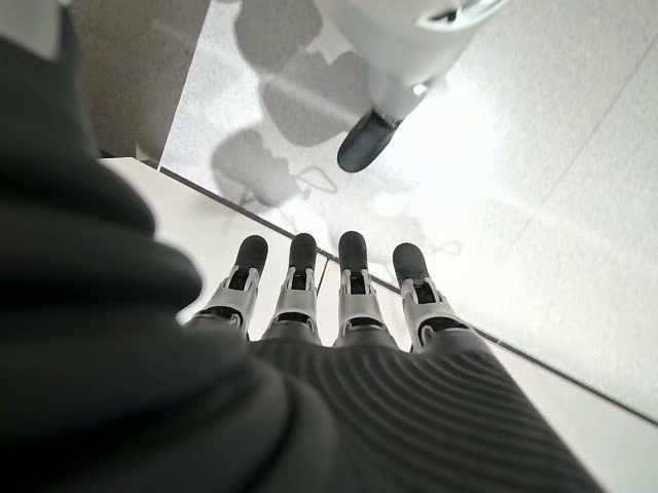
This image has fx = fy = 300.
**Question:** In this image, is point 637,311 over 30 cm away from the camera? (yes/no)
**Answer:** yes

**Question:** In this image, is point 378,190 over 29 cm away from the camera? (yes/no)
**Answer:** yes

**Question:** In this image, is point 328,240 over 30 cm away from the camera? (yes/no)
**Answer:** yes

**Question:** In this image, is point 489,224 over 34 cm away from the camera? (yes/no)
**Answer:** yes

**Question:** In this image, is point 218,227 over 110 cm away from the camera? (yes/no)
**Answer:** no

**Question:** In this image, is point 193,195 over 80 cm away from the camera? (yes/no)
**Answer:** no

